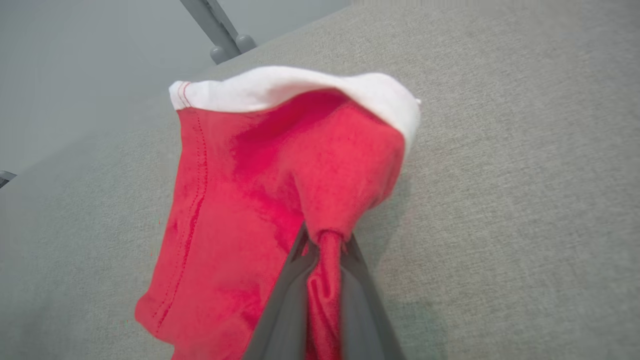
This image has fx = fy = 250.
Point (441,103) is 0 cm above the table.
